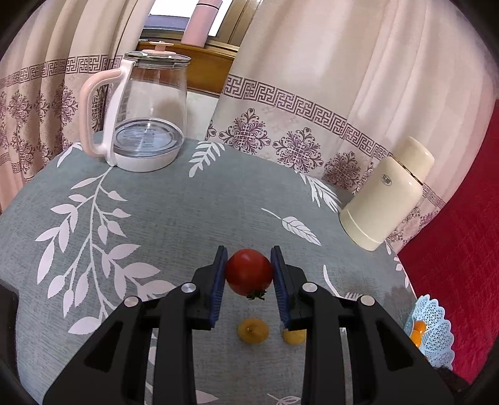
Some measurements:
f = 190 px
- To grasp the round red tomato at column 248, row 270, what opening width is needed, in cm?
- 2.9 cm
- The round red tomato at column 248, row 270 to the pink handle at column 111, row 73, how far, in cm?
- 27.5 cm
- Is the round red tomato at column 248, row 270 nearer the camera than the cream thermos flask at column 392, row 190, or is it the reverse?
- the round red tomato
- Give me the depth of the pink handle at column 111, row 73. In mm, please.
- 156 mm
